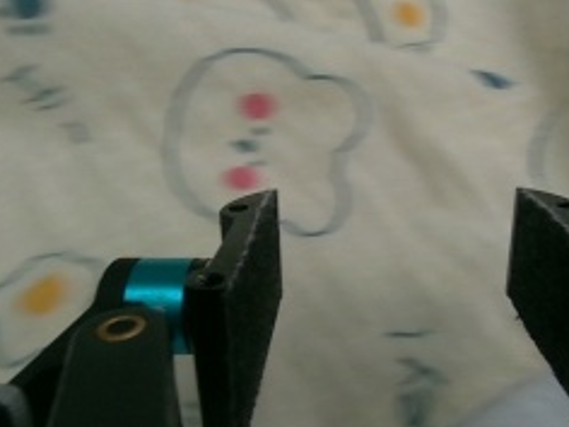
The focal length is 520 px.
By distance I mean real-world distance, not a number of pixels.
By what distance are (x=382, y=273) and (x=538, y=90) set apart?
0.093m

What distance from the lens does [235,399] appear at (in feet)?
0.235

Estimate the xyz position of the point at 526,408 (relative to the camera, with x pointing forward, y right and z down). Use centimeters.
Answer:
(11.1, 5.4, 4.3)

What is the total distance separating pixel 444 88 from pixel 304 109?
0.159 ft

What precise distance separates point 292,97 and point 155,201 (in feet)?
0.177

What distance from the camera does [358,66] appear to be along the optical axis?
172 millimetres

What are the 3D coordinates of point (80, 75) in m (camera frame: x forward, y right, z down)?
(0.170, -0.063, -0.043)

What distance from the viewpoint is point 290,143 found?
6.16 inches

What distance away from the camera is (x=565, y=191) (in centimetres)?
14.3

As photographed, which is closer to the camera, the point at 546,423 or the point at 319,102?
the point at 546,423

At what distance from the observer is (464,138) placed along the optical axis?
0.516ft

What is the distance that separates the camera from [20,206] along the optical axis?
145 millimetres

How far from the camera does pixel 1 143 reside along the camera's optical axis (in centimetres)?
15.8

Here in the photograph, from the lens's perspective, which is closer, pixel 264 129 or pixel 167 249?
pixel 167 249

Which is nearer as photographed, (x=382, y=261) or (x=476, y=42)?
(x=382, y=261)

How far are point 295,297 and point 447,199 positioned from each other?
0.052 metres

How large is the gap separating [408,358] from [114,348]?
0.075m

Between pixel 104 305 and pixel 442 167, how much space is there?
0.350 ft

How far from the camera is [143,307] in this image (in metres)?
0.072

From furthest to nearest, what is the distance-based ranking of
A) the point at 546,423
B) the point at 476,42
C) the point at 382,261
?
the point at 476,42 > the point at 382,261 > the point at 546,423

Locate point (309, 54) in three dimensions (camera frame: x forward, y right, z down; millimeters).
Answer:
(174, 9, -53)

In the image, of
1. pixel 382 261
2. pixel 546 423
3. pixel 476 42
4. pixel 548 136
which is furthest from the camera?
pixel 476 42

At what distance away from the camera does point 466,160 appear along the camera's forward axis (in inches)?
5.99
